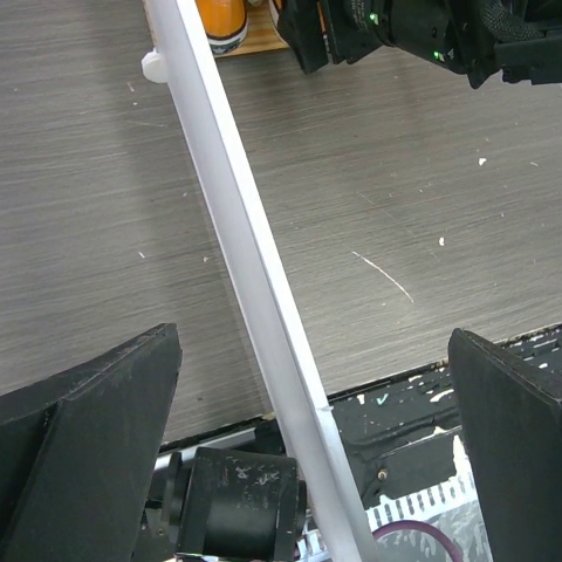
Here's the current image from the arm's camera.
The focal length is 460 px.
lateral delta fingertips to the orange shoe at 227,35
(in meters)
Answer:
left by 0.083
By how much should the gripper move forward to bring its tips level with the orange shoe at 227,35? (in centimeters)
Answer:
35.6
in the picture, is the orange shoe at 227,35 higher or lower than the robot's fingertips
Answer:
higher
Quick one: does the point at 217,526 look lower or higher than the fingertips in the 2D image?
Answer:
lower
